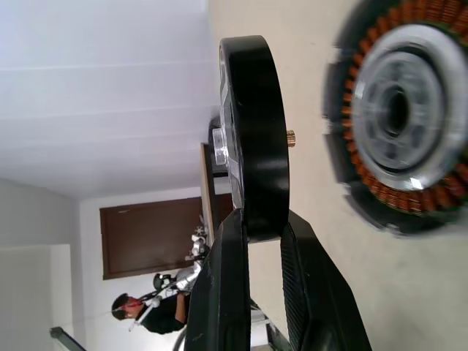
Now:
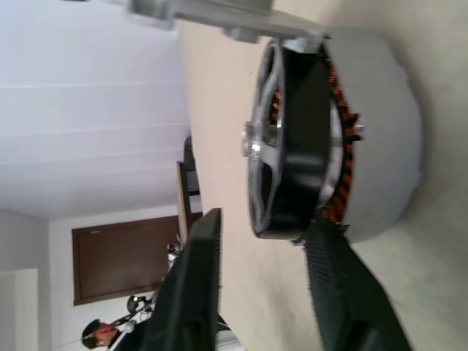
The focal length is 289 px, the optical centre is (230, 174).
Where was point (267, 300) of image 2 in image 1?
hidden
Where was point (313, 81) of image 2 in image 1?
moved
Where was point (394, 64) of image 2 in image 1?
out of view
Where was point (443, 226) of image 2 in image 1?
out of view
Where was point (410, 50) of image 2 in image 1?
out of view
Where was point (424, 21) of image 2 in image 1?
out of view
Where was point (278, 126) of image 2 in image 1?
moved
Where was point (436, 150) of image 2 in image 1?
out of view
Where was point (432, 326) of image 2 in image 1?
out of view
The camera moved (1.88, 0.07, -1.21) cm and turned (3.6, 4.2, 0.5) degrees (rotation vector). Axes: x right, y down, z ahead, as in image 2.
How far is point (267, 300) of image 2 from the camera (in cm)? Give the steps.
In image 1: hidden, so can't triangulate
Estimated depth ≈ 27.5 cm
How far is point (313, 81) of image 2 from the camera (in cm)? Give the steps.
In image 1: it moved, so can't triangulate
Estimated depth ≈ 9.1 cm
